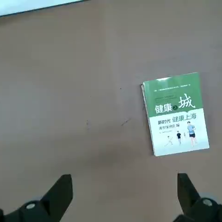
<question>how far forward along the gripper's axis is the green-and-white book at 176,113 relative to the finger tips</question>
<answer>408 mm.</answer>
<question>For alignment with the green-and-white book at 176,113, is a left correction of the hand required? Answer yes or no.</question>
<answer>No.</answer>
